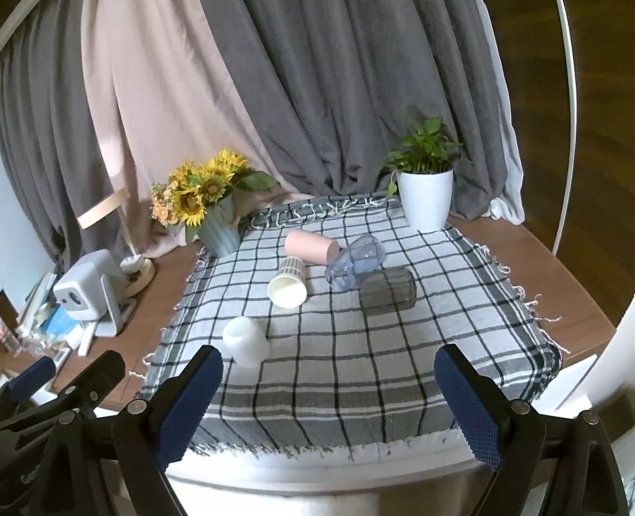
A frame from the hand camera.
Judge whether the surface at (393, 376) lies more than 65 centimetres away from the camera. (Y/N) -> N
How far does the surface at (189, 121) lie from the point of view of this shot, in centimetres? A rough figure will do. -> 67 centimetres
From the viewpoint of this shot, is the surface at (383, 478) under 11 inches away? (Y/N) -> N
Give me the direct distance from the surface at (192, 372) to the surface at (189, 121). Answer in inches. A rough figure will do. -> 31 inches
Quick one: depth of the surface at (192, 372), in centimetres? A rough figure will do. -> 9 centimetres
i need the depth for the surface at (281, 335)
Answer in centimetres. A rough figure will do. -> 47 centimetres
